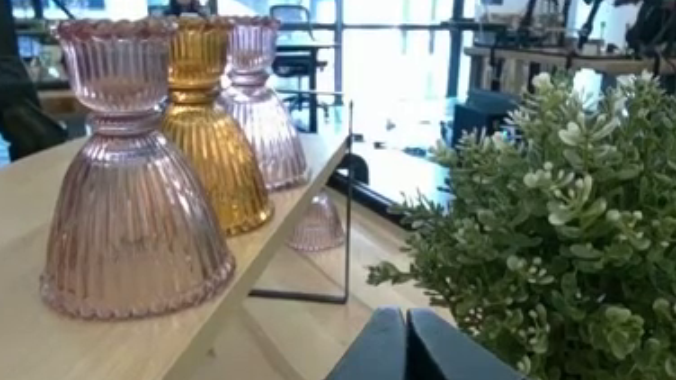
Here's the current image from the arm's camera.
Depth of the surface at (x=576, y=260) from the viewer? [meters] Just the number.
0.217

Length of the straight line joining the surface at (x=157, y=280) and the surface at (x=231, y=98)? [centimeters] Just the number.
15.2

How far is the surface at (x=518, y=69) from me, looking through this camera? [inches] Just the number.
135.8

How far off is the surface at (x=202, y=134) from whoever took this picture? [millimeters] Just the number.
267

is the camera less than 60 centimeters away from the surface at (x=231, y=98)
Yes

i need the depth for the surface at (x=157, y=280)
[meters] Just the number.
0.193

